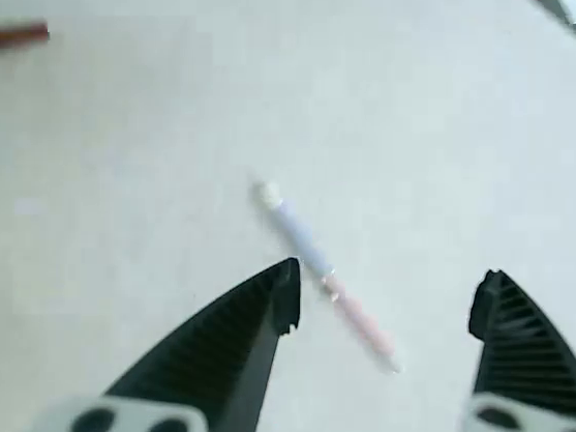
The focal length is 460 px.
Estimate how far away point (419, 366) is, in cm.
31.7
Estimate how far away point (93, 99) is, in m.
0.25
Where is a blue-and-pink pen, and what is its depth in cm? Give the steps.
Position in the image: (310, 255)
Edge pixels: (260, 184), (397, 371)
Apparent size = √((397 − 260)² + (371 − 184)²) = 232 px
Physical size ≈ 15.2 cm
Depth = focal length × physical size ÷ apparent size = 460 × 15.2 ÷ 232 = 30.1 cm
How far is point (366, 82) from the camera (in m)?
0.32
